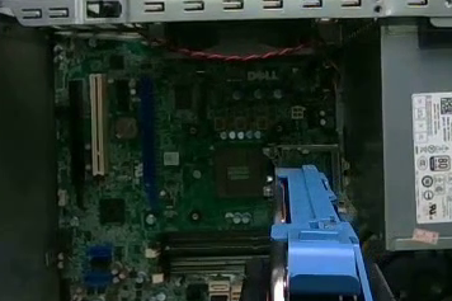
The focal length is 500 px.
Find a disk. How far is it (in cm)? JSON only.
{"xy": [310, 271], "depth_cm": 11.8}
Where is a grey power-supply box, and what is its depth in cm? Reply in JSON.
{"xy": [450, 156], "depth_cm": 29.9}
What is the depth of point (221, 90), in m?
0.438
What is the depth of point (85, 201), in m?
0.436
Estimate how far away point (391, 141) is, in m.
0.299
